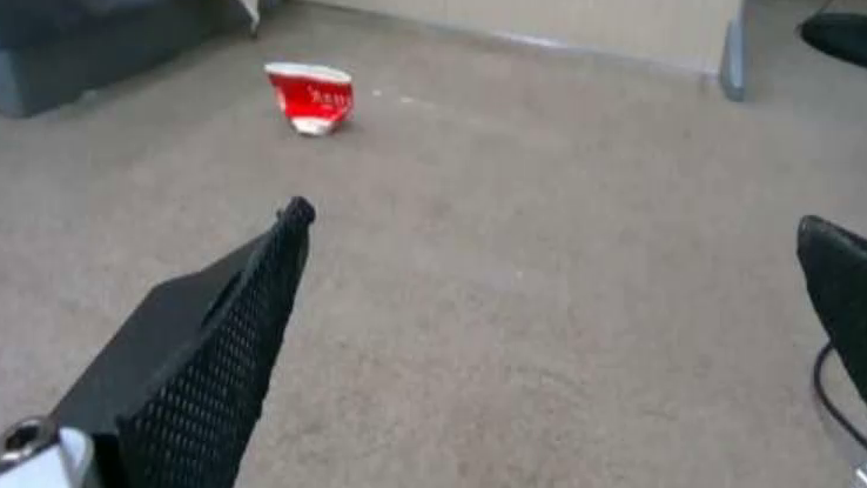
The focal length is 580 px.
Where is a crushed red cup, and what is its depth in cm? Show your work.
Position in the image: (313, 94)
Opposite edges: (277, 99), (353, 99)
Span in pixels = 353 - 277 = 76 px
Physical span ≈ 13.7 cm
Depth = focal length × physical span / span in pixels = 580 × 13.7 / 76 = 104.6 cm
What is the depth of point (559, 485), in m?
0.499
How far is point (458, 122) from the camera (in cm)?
106.4
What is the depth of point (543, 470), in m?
0.509
